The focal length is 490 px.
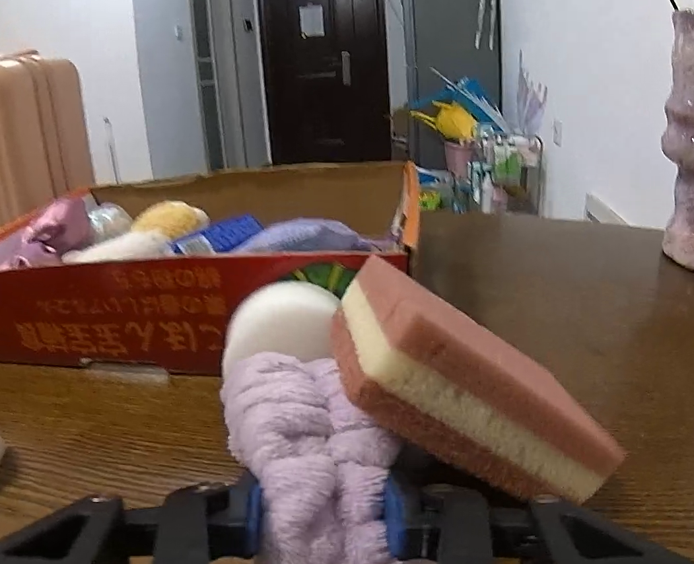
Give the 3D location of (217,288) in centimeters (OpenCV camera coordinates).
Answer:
(-6.1, 0.3, 22.7)

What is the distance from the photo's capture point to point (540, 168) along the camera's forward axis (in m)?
1.830

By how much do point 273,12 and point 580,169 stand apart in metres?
3.823

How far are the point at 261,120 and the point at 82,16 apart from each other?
237.1cm

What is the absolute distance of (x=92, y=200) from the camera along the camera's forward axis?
0.455 m

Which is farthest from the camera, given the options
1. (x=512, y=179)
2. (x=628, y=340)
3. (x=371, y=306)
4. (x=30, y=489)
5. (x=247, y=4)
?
(x=247, y=4)

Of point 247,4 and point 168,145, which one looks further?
point 247,4

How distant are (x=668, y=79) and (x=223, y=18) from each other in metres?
3.661

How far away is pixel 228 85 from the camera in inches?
147.60

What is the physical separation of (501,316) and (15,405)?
30.3 centimetres

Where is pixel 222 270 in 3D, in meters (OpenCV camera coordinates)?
(-0.057, -0.006, 0.223)

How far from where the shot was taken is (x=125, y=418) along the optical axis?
22.2 centimetres

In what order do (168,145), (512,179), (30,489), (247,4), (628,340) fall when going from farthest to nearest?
(247,4)
(168,145)
(512,179)
(628,340)
(30,489)

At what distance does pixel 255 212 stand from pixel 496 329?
25.2cm

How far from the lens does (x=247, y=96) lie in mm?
4151

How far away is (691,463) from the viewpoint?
174mm

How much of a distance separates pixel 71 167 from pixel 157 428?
1.404ft

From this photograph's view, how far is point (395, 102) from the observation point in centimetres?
439.2

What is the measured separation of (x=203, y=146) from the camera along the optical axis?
336.9 centimetres

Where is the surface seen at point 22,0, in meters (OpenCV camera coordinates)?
(-1.972, -1.869, 2.216)

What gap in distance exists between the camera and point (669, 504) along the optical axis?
0.155 m

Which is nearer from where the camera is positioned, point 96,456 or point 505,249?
point 96,456
